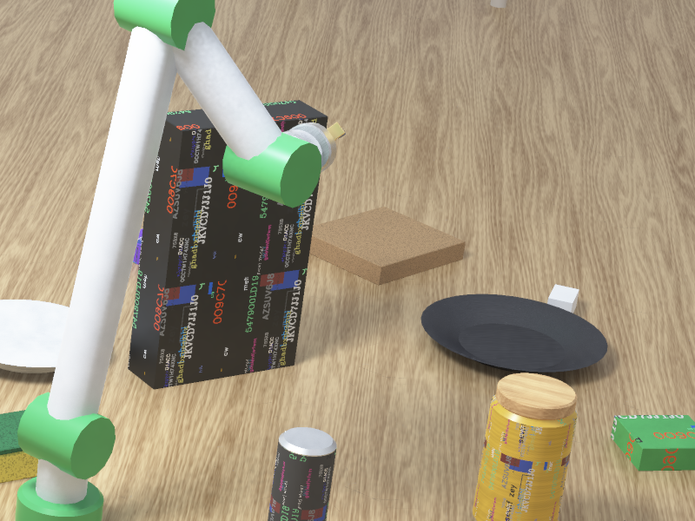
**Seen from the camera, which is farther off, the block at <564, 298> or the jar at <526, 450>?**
block

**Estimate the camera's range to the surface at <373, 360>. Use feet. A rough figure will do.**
9

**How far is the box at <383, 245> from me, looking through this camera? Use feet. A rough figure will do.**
10

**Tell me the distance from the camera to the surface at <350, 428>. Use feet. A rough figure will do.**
8

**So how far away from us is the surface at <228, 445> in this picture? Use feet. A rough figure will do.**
8

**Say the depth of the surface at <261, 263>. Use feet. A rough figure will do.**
8

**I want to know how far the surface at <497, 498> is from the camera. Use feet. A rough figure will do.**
8

